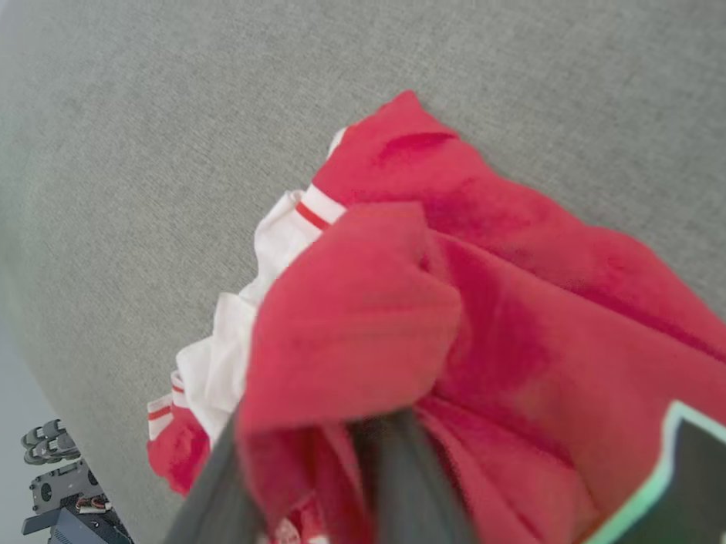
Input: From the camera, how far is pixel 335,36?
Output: about 165 mm
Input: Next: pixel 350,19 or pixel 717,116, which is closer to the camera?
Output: pixel 717,116
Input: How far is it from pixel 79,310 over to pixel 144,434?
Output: about 87 mm
